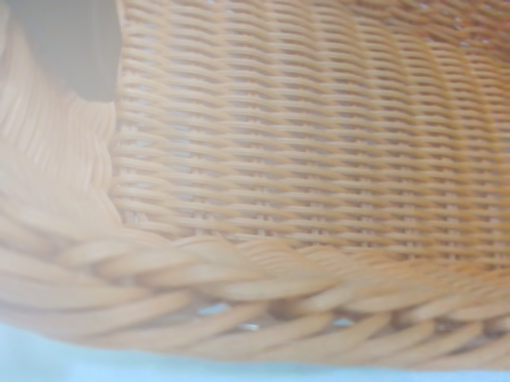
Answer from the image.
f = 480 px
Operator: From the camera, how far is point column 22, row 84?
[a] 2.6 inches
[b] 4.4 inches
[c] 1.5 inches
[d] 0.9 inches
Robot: [b] 4.4 inches
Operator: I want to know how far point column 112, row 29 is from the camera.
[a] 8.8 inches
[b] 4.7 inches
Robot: [b] 4.7 inches
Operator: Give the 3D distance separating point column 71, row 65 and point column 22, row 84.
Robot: 0.7 inches
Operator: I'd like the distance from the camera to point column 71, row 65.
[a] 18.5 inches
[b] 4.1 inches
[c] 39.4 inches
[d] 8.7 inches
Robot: [b] 4.1 inches
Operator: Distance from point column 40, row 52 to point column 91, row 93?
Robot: 0.6 inches
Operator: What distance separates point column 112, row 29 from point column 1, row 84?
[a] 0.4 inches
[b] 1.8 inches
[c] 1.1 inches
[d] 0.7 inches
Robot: [c] 1.1 inches
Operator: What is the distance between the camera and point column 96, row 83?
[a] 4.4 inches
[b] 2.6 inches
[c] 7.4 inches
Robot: [a] 4.4 inches
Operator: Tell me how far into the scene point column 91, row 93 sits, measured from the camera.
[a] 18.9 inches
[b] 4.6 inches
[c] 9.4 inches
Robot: [b] 4.6 inches
